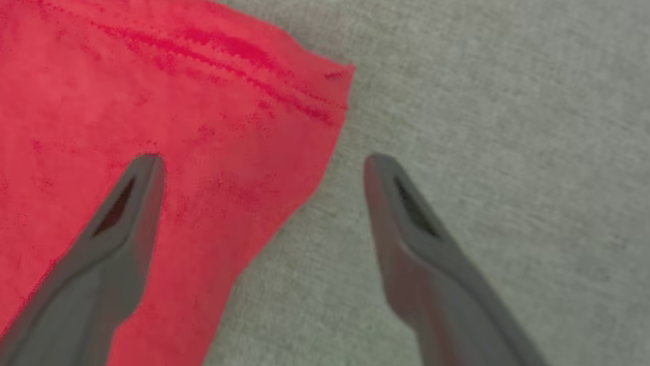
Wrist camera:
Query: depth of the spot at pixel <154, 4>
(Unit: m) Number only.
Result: 0.138
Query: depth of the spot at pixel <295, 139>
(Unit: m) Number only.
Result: 0.146
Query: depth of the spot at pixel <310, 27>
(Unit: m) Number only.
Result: 0.150
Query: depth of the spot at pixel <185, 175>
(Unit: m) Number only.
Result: 0.141
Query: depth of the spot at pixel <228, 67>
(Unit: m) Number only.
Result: 0.143
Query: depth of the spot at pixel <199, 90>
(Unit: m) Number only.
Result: 0.143
